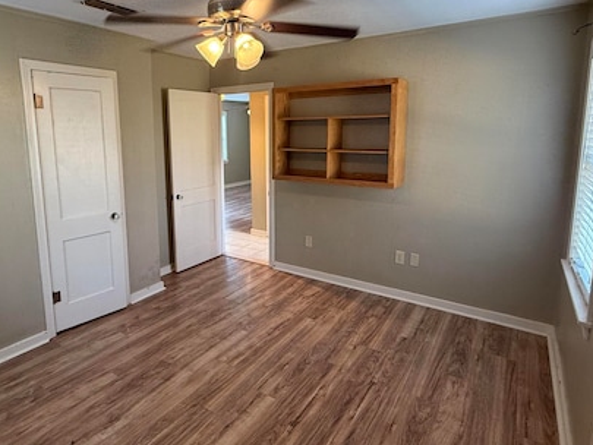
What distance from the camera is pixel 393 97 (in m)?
3.23

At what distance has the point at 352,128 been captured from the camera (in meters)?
3.71

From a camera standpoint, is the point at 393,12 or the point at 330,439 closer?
the point at 330,439

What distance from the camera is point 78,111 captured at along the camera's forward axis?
2.76 meters

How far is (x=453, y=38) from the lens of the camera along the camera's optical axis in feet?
10.2

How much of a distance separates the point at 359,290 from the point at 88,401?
2571mm

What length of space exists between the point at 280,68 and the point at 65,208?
250cm

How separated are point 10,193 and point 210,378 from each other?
1.88 m

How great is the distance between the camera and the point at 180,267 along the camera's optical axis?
425cm

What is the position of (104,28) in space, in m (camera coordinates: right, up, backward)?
(-1.59, 1.61, -2.82)

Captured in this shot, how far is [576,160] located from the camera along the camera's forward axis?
9.27ft

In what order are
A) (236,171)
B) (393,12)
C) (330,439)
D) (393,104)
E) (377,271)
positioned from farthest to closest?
(236,171), (377,271), (393,104), (393,12), (330,439)

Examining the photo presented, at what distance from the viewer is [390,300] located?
3787mm

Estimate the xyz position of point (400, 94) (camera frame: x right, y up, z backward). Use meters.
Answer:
(0.86, 1.11, -3.25)

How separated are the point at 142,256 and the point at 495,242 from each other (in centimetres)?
312

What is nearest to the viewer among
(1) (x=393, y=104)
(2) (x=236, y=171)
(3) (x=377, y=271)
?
(1) (x=393, y=104)

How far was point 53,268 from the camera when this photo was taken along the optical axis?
9.21 feet

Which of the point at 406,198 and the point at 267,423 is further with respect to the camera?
the point at 406,198

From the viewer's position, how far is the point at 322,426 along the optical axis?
7.31 feet

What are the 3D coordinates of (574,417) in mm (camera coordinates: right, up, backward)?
(1322, -926, -2095)

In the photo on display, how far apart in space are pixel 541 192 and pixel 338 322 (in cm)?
186

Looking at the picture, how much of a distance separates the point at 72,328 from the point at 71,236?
2.54 feet

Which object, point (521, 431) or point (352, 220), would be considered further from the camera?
point (352, 220)
